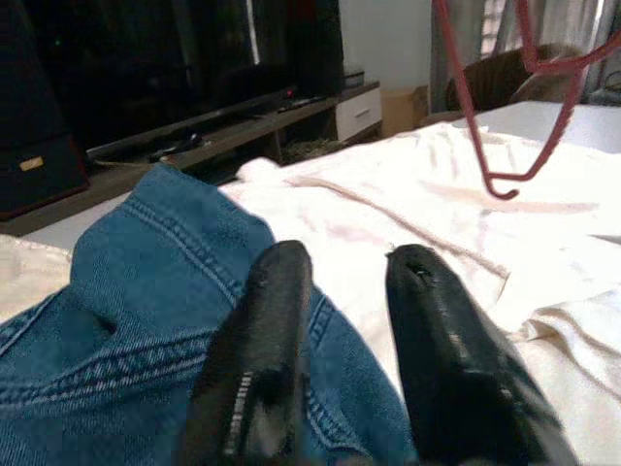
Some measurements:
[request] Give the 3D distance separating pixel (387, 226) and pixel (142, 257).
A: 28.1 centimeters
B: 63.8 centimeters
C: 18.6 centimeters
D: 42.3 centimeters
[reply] A
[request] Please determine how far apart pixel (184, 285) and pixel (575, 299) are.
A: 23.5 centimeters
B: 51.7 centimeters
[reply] A
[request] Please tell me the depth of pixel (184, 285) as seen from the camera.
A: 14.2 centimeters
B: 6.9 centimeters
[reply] A
